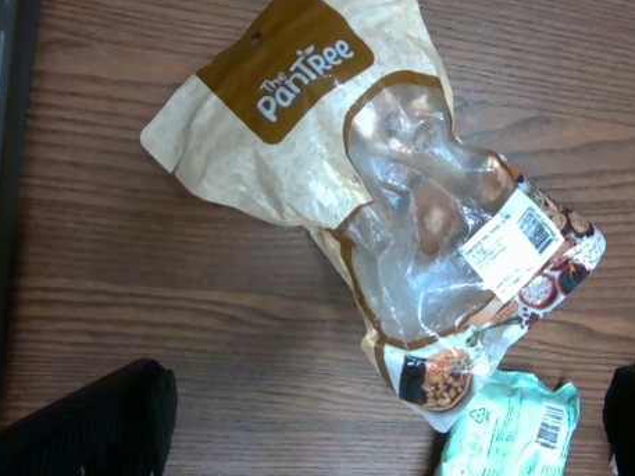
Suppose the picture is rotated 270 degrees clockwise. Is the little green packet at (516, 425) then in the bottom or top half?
top
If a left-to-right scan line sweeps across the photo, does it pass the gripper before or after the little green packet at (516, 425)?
before
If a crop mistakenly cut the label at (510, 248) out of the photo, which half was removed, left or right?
right
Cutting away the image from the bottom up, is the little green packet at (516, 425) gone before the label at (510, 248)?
yes
